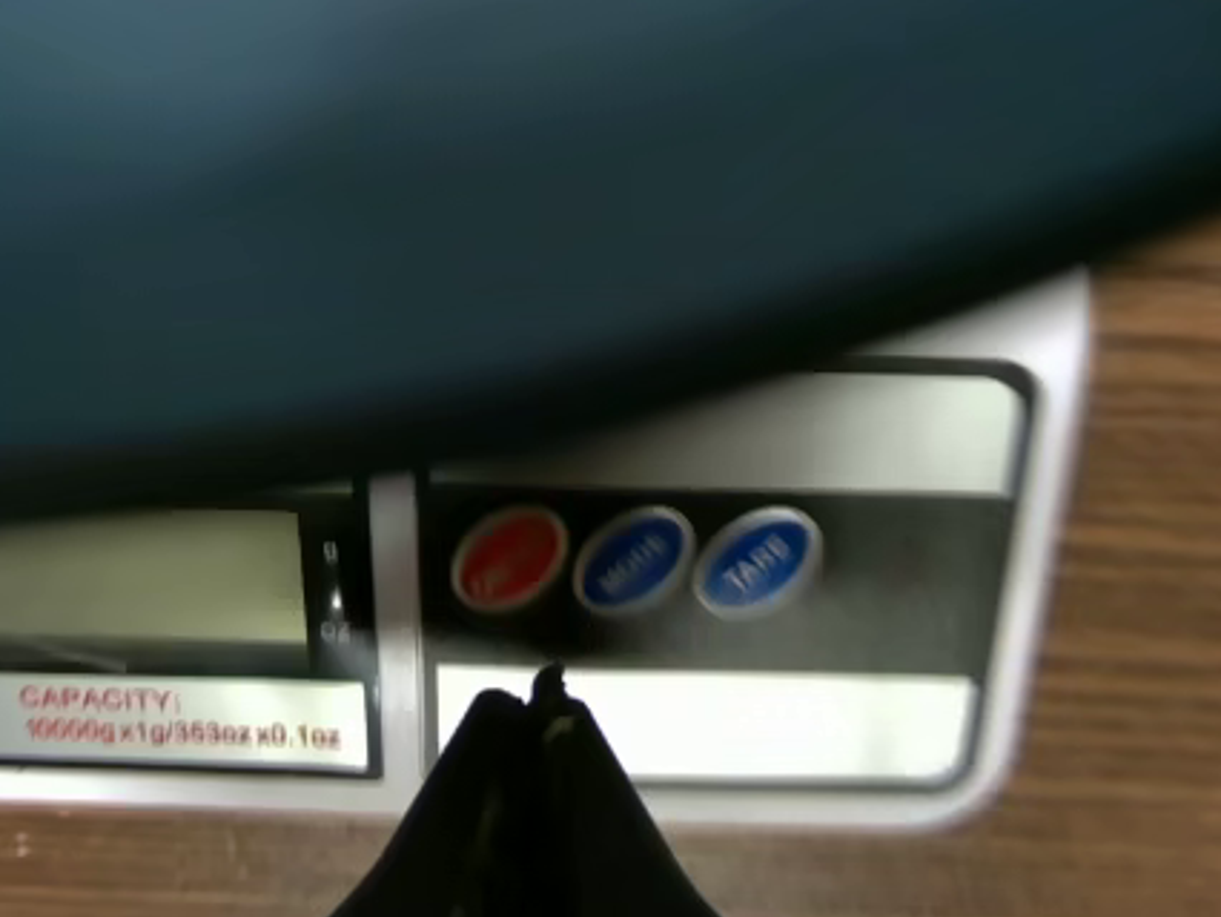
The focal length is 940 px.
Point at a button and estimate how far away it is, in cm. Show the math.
Position in the image: (631, 560)
Edges: (590, 605), (682, 514)
Size in pixels = √((682 - 590)² + (605 - 514)²) = 129 px
Real size ≈ 1.5 cm
Depth = focal length × real size / size in pixels = 940 × 1.5 / 129 = 10.9 cm
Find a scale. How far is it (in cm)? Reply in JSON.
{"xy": [881, 425], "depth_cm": 10.2}
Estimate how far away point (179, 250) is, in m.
0.11
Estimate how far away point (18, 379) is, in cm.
11.3
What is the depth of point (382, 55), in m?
0.11
